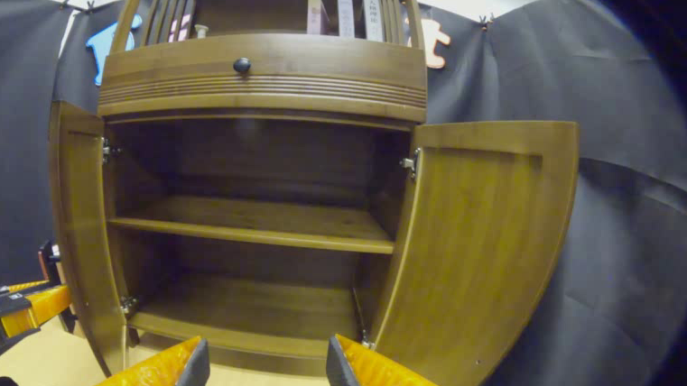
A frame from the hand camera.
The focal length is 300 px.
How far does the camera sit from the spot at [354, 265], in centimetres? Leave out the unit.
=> 84
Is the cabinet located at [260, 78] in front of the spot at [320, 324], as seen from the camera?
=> Yes.
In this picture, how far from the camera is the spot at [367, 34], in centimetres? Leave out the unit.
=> 63
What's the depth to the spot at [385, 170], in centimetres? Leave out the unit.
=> 63
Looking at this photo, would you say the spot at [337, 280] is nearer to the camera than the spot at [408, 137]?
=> No.
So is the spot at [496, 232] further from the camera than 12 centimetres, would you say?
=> Yes.
